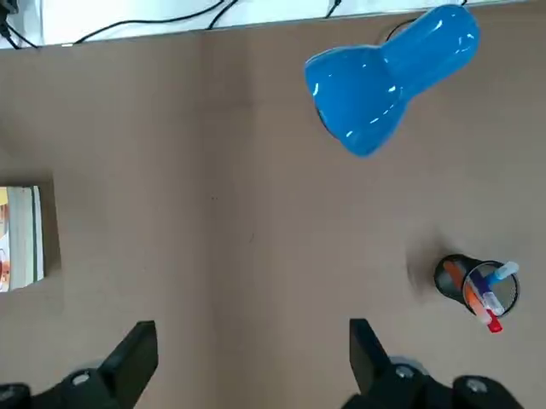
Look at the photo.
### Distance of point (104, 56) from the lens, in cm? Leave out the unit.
58.9

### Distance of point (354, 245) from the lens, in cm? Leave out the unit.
59.0

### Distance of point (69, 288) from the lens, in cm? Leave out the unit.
59.2

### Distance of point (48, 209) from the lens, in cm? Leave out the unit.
59.1

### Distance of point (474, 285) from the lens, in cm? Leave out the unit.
50.7

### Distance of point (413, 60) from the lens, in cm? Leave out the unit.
27.2

